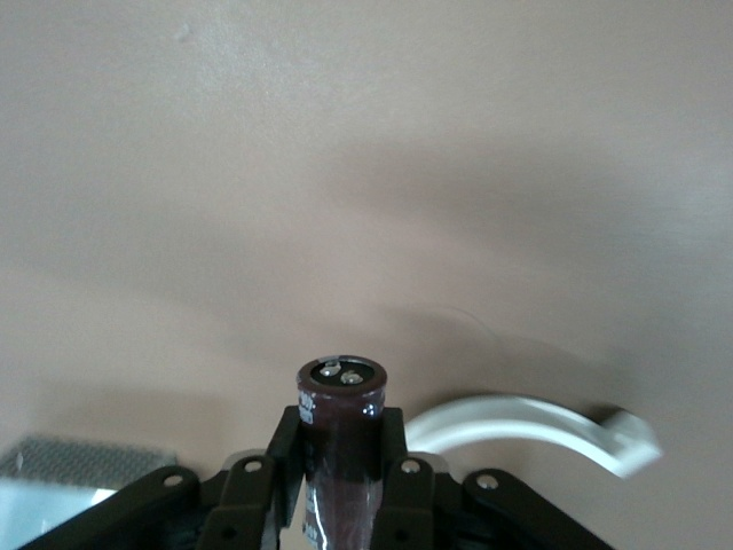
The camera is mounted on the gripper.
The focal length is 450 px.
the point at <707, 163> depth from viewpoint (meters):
0.202
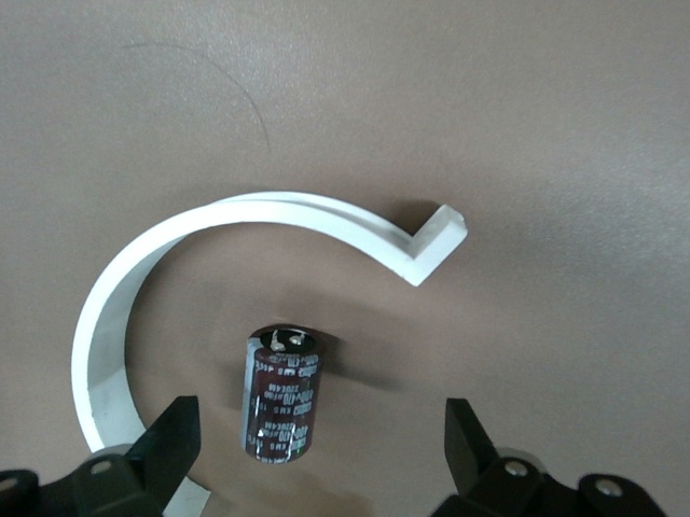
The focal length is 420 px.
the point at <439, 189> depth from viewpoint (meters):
0.157
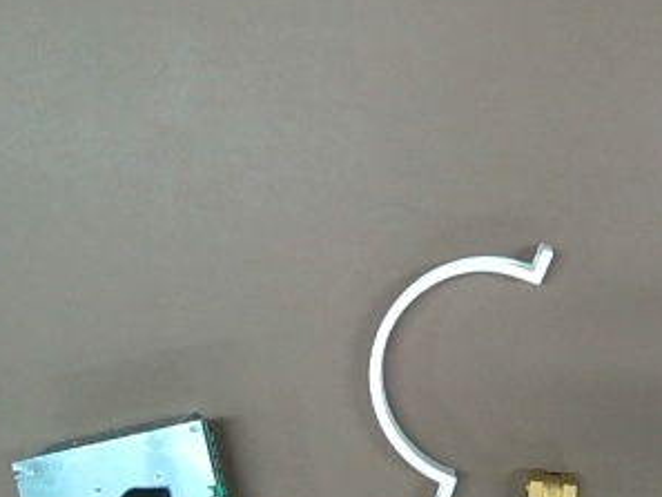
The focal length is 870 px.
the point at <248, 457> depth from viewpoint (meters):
0.646
